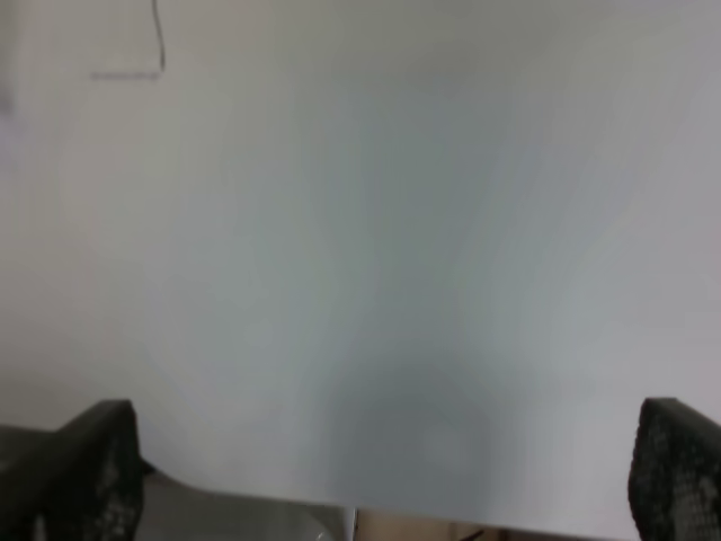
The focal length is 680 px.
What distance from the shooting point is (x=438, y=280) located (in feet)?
1.08

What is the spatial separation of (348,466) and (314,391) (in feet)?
0.14

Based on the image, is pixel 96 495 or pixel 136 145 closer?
pixel 96 495

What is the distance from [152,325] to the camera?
346mm

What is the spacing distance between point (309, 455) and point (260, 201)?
13.4cm

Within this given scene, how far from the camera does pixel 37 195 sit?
33.3cm

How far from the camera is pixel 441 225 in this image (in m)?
0.32

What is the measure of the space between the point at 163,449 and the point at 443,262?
0.18 metres

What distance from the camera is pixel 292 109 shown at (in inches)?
12.40

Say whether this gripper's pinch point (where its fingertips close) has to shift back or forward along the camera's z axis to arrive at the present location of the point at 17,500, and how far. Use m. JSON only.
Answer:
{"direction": "back", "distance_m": 0.035}

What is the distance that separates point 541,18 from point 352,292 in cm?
14.9

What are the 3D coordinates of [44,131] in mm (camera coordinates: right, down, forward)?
(-149, -66, 325)

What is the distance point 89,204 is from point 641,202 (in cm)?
25.9

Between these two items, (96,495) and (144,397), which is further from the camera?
(144,397)

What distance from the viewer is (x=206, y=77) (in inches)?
12.36

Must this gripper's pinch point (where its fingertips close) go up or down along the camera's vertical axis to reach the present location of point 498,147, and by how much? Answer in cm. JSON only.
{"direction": "up", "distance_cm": 8.7}

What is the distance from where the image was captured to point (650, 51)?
29.9 centimetres

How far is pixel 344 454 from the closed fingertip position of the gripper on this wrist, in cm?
24.5

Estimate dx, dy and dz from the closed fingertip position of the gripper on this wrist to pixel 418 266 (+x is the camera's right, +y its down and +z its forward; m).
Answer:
(0.024, -0.032, 0.209)

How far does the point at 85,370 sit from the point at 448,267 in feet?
0.63

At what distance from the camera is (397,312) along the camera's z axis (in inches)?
13.21

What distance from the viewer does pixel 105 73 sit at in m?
0.32

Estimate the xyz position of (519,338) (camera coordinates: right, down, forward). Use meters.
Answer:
(0.076, 0.033, 0.334)

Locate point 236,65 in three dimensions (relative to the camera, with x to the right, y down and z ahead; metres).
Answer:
(-0.057, -0.093, 0.312)
